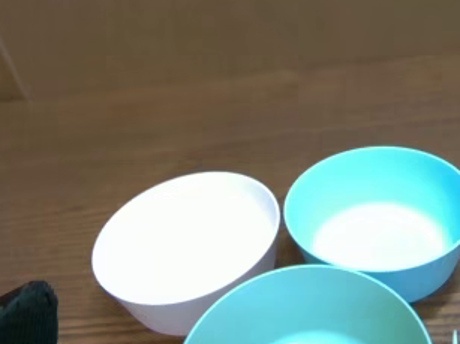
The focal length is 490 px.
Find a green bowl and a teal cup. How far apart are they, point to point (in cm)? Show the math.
Green bowl: at (313, 335), depth ≈ 27.3 cm
Teal cup: at (382, 201), depth ≈ 37.0 cm
Gap across the image ≈ 8.3 cm
Depth gap = 37.0 − 27.3 = 9.7 cm
Total distance = √(gap across the image² + depth gap²) = √(8.3² + 9.7²) = 12.8 cm
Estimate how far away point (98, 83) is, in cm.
63.5
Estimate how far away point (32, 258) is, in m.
0.379
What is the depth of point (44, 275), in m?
0.360
